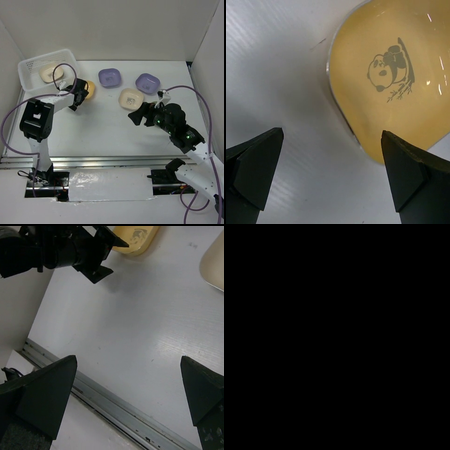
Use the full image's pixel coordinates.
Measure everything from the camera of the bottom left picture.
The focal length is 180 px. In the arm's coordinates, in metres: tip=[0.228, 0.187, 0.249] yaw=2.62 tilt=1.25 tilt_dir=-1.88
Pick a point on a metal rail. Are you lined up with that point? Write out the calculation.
Metal rail: pixel (121, 408)
Going straight down, the gripper lands at: (202, 380)
Error right in the image ~ -0.187 m
Error up in the image ~ -0.054 m
Image right, in the arm's axes = (cos(yaw), sin(yaw)) = (cos(2.62), sin(2.62)) = (-0.867, 0.498)
Image up, in the arm's axes = (-sin(yaw), cos(yaw)) = (-0.498, -0.867)
Move = error right * image right + error up * image up = -0.187 * (-0.867, 0.498) + (-0.054) * (-0.498, -0.867) = (0.189, -0.046) m
Target = tip + move = (0.228, 0.187) + (0.189, -0.046) = (0.417, 0.141) m
Length of the move = sqrt(0.189**2 + (-0.046)**2) = 0.195 m
Lined up (within 0.02 m)? 0.195 >= 0.02, so no
